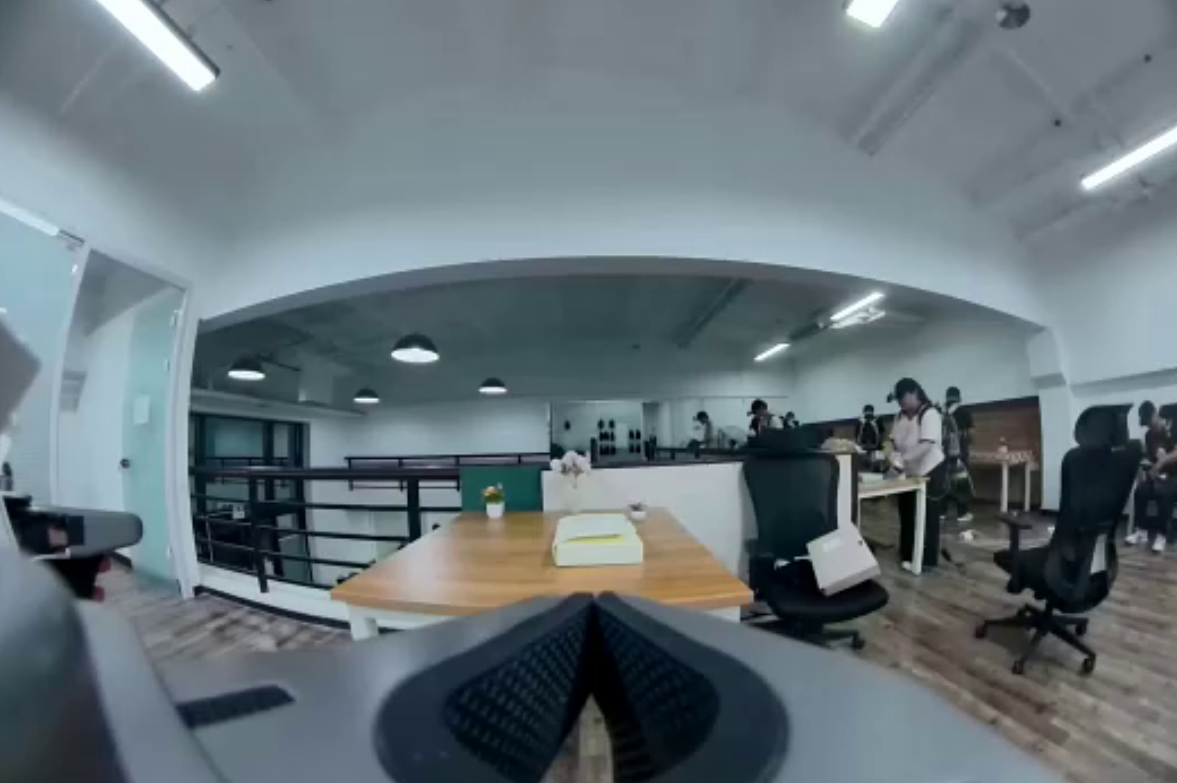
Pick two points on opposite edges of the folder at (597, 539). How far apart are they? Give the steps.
Physical size ≈ 24.8 cm
Edges: (553, 539), (641, 539)
Size in pixels = 641 - 553 = 88 px
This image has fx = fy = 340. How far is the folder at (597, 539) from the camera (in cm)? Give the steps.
Depth = focal length * physical size / size in pixels = 340 * 24.8 / 88 = 95.8 cm
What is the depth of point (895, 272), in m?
1.900
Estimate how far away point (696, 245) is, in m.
1.849
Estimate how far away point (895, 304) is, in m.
3.897
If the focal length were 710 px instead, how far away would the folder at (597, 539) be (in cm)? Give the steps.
Depth = focal length * physical size / size in pixels = 710 * 24.8 / 88 = 200.1 cm
